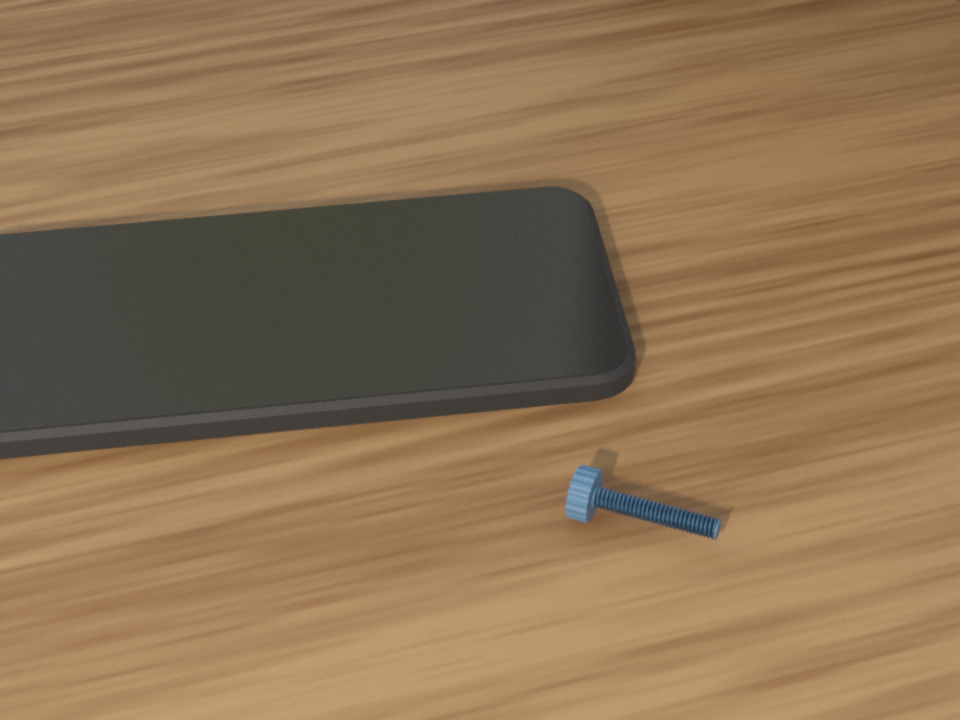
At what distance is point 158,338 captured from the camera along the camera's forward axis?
468 millimetres

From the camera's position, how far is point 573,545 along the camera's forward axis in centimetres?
42.7

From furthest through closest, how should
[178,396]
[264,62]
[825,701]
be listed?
[264,62] → [178,396] → [825,701]

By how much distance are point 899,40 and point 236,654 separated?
290 mm

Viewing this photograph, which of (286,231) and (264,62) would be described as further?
(264,62)

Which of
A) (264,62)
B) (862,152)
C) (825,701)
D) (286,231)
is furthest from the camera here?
(264,62)

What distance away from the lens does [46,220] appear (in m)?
0.517

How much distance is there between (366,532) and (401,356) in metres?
0.050

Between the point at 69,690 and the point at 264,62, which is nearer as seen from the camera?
the point at 69,690

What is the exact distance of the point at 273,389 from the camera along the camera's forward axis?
45.4cm

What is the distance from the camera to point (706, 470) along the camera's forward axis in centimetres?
44.4

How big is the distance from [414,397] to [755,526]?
0.272 feet

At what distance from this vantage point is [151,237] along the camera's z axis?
0.498 meters

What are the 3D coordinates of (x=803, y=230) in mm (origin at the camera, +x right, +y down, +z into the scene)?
(84, -33, 511)

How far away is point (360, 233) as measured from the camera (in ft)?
1.635

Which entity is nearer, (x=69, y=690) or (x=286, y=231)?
(x=69, y=690)

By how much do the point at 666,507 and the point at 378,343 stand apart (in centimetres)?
8.4

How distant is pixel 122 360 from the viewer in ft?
1.517

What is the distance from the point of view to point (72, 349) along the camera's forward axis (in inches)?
18.32

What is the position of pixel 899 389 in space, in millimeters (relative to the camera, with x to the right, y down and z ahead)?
(98, 7, 464)

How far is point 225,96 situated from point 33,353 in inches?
4.93

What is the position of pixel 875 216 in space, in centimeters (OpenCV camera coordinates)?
(10.3, -3.7, 51.5)

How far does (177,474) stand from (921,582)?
0.542 ft
